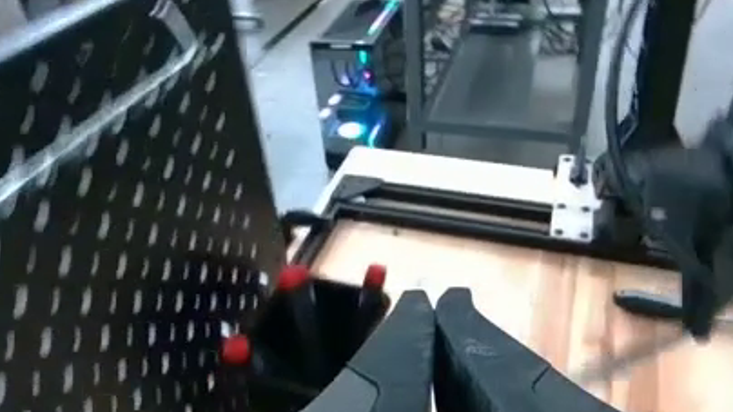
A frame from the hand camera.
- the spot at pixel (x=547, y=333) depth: 0.64 meters
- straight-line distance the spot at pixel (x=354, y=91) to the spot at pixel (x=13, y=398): 2.12 meters
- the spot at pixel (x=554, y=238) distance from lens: 0.73 meters
